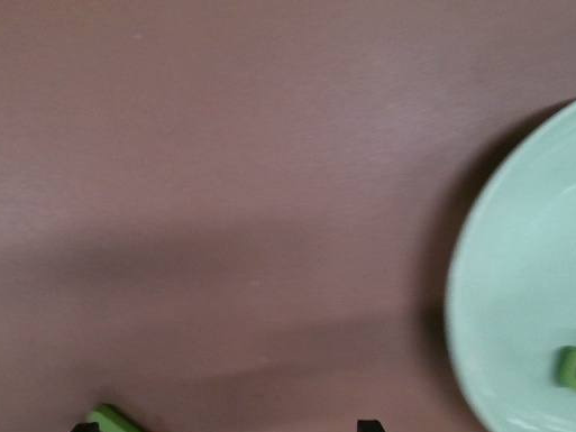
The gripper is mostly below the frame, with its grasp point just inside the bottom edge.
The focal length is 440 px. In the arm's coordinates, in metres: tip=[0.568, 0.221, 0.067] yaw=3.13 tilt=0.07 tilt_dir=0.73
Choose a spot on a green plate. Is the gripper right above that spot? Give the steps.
Green plate: pixel (530, 286)
Going straight down, the gripper lands at: (242, 361)
Gap right in the image ≈ 0.144 m
Gap up in the image ≈ 0.042 m
Image right, in the arm's axes = (cos(yaw), sin(yaw)) = (cos(3.13), sin(3.13)) = (-1.000, 0.012)
Image up, in the arm's axes = (-sin(yaw), cos(yaw)) = (-0.012, -1.000)
Move = gap right * image right + gap up * image up = 0.144 * (-1.000, 0.012) + 0.042 * (-0.012, -1.000) = (-0.145, -0.040) m
Target = tip + move = (0.568, 0.221) + (-0.145, -0.040) = (0.423, 0.181) m
Distance to move = sqrt((-0.145)^2 + (-0.040)^2) = 0.150 m
Lined up (within 0.02 m)? 0.150 >= 0.02, so no
